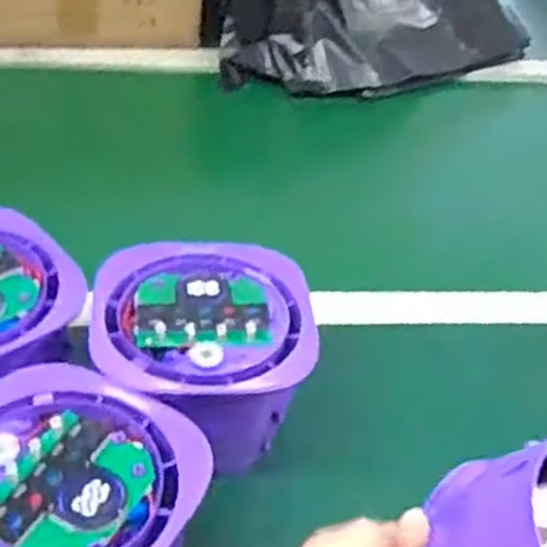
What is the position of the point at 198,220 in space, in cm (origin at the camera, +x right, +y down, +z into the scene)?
(-10.0, -7.1, 112.5)

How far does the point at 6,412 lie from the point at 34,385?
0.079ft

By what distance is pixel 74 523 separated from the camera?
1.343ft

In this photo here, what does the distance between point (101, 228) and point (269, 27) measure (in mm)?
337

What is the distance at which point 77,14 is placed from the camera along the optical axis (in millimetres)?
963

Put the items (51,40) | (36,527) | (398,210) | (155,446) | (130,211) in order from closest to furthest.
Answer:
(36,527) < (155,446) < (51,40) < (130,211) < (398,210)

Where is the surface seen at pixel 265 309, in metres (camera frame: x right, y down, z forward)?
(-0.005, 0.023, 0.537)

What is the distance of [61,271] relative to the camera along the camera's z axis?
0.552 meters

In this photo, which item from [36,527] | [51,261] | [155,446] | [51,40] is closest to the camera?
[36,527]

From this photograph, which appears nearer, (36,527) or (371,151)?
(36,527)

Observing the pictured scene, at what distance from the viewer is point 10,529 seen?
1.314ft

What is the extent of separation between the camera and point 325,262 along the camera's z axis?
48.38 inches

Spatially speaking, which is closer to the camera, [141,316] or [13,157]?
[141,316]

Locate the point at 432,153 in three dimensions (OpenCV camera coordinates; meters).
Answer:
(0.217, -0.164, 1.165)

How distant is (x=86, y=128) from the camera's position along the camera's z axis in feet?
3.428

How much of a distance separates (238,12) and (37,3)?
225mm

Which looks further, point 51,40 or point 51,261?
point 51,40

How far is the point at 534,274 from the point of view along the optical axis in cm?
126.5

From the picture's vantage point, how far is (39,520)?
0.407 m

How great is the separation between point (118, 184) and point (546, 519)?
0.781 m

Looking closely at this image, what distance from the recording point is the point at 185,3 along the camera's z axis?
38.33 inches

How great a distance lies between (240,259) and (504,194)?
0.733 meters

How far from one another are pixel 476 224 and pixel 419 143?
175 millimetres
